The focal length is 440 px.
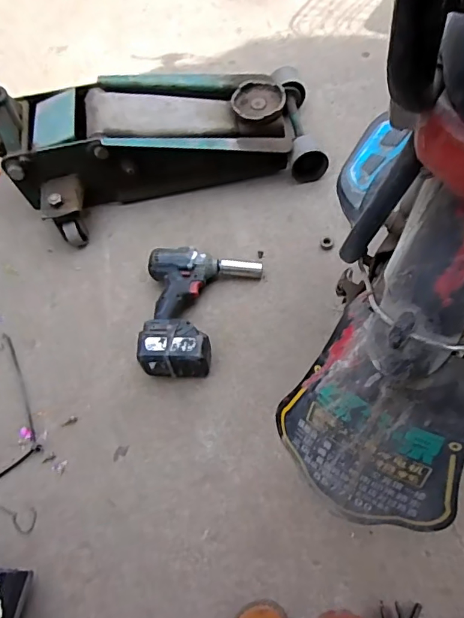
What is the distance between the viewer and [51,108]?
905 millimetres

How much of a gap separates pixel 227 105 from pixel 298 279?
36.4 centimetres

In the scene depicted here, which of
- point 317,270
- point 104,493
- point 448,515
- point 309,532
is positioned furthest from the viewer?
point 317,270

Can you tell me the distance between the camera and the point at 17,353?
81.3 cm

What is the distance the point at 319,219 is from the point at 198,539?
0.632m

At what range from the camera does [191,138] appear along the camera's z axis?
88.8 centimetres

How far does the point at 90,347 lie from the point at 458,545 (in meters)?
0.669

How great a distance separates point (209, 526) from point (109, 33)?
1197 millimetres

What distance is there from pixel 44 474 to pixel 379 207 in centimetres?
63.4

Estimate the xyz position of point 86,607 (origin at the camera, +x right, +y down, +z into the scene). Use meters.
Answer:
(-0.206, 0.423, 0.600)

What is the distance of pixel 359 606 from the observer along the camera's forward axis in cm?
54.9

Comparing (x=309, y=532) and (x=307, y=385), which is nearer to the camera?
(x=307, y=385)

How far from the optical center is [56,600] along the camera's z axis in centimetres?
60.8

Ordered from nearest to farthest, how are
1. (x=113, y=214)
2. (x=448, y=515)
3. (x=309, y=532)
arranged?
(x=448, y=515), (x=309, y=532), (x=113, y=214)

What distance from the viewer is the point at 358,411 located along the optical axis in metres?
0.422

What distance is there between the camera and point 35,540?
2.137ft

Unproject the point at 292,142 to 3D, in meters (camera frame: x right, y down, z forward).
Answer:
(0.119, -0.310, 0.884)

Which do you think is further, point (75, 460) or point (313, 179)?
point (313, 179)

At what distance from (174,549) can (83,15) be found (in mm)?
1307

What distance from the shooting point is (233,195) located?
0.953m

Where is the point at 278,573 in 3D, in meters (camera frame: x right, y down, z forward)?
(0.065, 0.375, 0.584)

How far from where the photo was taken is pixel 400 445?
40.7cm

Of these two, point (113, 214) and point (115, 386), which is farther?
point (113, 214)
